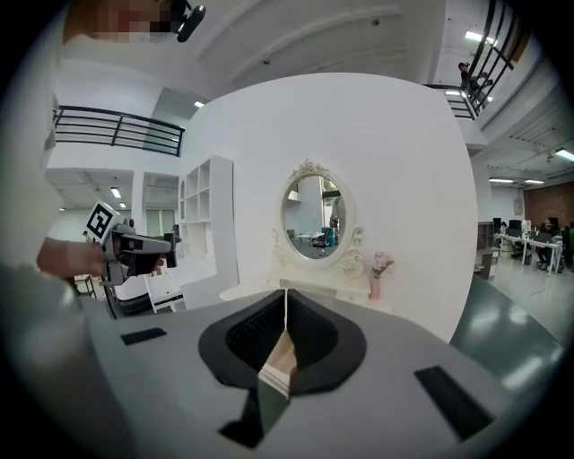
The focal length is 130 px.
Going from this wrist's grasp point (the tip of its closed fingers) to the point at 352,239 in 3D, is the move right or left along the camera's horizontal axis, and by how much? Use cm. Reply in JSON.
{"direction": "right", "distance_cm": 37.8}

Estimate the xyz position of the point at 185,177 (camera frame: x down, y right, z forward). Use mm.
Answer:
(-698, -1438, 1574)

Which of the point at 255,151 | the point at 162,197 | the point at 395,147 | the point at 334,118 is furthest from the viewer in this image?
the point at 162,197

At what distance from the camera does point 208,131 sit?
1724 millimetres

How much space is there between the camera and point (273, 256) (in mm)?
1036

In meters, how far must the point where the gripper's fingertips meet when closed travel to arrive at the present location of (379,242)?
0.761

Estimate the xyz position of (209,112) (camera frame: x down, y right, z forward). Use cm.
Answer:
(-202.5, -138.9, 177.5)

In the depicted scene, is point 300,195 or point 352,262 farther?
point 300,195

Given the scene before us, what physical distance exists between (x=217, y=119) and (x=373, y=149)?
213.6 cm

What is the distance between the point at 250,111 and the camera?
1173mm

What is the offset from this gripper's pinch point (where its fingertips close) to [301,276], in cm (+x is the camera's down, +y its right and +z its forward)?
(27.5, 9.7, 75.8)

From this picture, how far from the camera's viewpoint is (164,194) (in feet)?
11.631

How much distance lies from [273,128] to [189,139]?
8.577 feet

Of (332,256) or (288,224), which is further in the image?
(288,224)

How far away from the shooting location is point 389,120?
1.866 ft

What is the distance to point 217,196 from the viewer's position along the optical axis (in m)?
1.216

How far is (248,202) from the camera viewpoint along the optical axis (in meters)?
1.211

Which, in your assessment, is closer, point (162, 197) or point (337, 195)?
point (337, 195)

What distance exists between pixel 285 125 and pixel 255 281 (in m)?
1.255

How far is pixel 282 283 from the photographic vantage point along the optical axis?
2.968 ft

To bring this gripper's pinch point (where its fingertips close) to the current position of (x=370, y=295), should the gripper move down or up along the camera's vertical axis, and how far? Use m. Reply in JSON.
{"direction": "down", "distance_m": 0.331}

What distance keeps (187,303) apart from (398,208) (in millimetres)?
1649

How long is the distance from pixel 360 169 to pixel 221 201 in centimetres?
121.3

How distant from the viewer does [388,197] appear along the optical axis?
630 millimetres

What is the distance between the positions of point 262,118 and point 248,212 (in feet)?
2.984

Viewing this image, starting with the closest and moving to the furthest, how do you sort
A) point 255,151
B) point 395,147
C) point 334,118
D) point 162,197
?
point 395,147 < point 334,118 < point 255,151 < point 162,197

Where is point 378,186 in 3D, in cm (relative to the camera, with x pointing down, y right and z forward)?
(-22.6, 50.0, 65.2)
